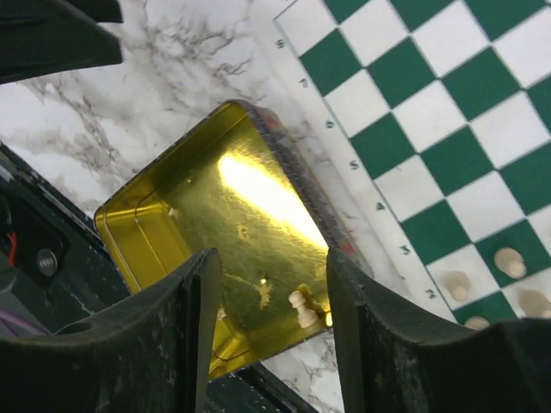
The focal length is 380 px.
[INFO] TCP to the gold tin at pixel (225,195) along tool axis: 0.133m.
[INFO] the board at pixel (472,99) depth estimate: 0.249m.
[INFO] lateral move to align with the gold tin: Left by 0.045m.
[INFO] the board side relative to gripper (left/right): Right.
